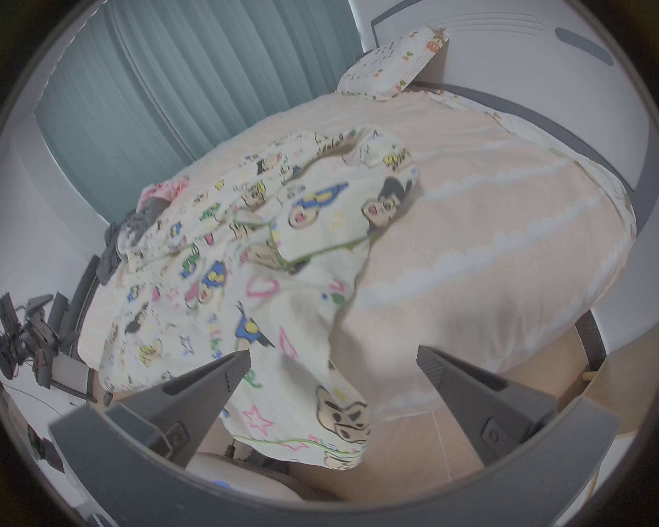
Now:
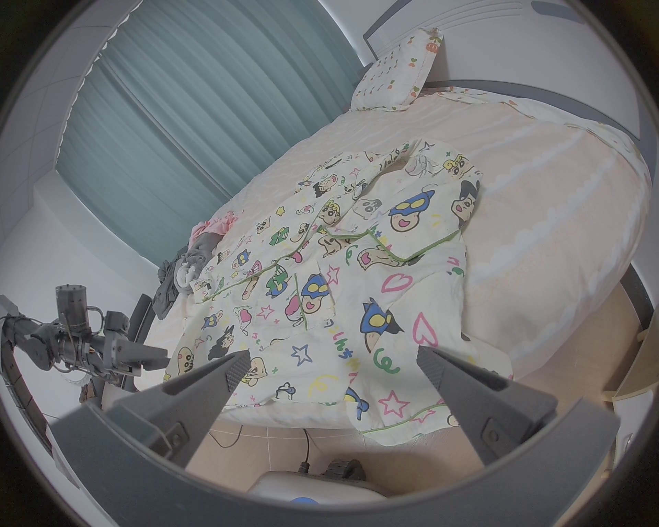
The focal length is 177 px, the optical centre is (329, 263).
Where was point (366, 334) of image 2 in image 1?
[238, 338]
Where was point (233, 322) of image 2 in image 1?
[147, 299]
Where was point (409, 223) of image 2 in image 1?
[305, 219]
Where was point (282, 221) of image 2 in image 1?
[218, 196]
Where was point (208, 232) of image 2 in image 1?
[157, 196]
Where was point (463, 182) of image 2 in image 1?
[389, 179]
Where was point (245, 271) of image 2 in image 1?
[172, 244]
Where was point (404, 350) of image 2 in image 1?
[269, 366]
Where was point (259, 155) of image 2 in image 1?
[233, 120]
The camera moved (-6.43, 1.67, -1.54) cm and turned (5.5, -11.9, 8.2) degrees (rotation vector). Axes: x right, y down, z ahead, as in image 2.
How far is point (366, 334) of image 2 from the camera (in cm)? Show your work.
Match in image 1: (238, 338)
Lens distortion: too large to triangulate
Estimated depth ≈ 13.6 cm
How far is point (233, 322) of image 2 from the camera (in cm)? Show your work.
Match in image 1: (147, 299)
Lens distortion: too large to triangulate
Estimated depth ≈ 24.7 cm
